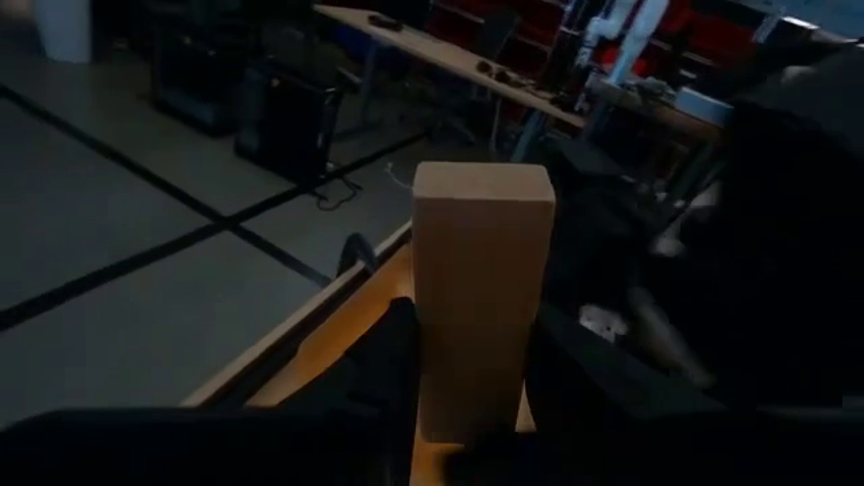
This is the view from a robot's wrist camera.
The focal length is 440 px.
How far should the jaws open to grab the long tan wooden block @ <482, 285>?
Answer: 25 millimeters.
